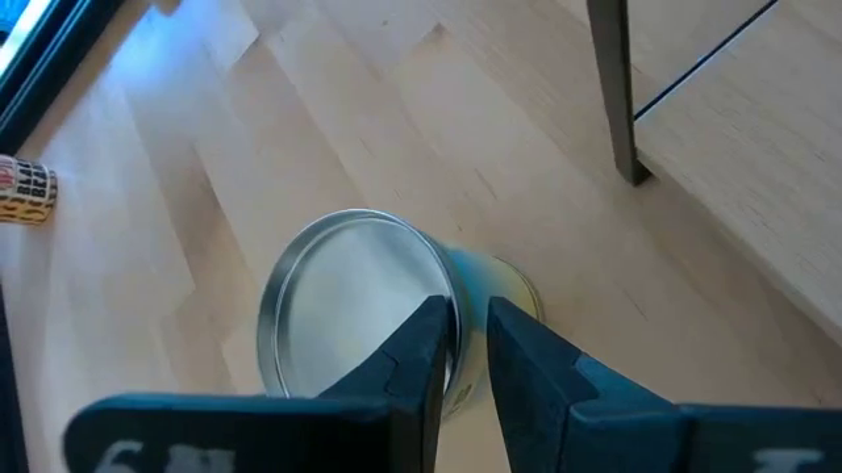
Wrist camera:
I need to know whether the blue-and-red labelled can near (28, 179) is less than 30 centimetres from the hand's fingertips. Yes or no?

no

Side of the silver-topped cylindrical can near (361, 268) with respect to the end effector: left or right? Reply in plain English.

Relative to the end effector, the silver-topped cylindrical can near (361, 268) falls on the left.

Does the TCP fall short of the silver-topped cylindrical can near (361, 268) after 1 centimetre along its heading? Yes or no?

yes

